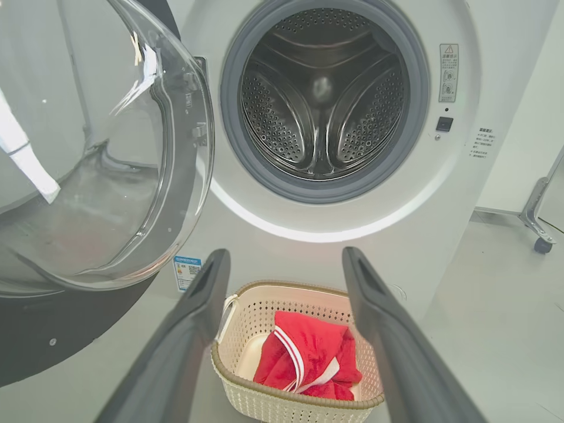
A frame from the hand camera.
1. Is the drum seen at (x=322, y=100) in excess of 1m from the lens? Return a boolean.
False
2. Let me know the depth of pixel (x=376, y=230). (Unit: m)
0.564
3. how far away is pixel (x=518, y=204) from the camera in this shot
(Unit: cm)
118.2
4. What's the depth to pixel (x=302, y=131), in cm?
82.1
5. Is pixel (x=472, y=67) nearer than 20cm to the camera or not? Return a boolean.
False
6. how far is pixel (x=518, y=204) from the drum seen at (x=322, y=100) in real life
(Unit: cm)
101.0
